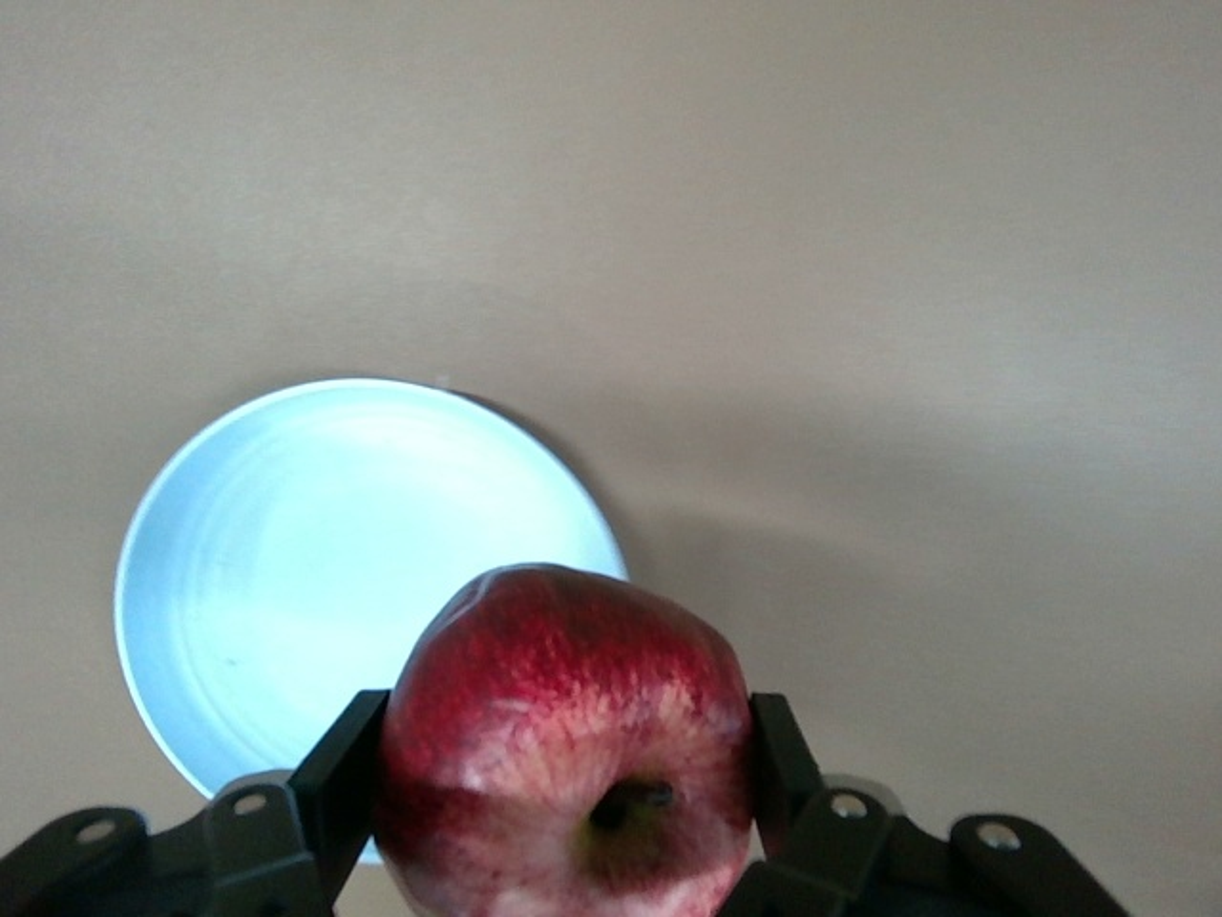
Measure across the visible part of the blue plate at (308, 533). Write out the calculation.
Real size ≈ 17.7 cm
Edge pixels: (125, 668), (529, 436)
Size in the image = √((529 − 125)² + (668 − 436)²) = 466 px
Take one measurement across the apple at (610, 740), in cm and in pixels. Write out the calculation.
Real size ≈ 6.5 cm
Edge pixels: (380, 740), (749, 740)
Size in the image = 749 − 380 = 369 px
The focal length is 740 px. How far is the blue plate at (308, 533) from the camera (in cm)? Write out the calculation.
Distance = focal length × real size / size in the image = 740 × 17.7 / 466 = 28.1 cm
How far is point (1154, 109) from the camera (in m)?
0.287
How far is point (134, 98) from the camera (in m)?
0.274
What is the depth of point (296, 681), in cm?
30.6
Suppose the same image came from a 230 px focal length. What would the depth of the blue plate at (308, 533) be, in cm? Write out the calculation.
Distance = focal length × real size / size in the image = 230 × 17.7 / 466 = 8.7 cm
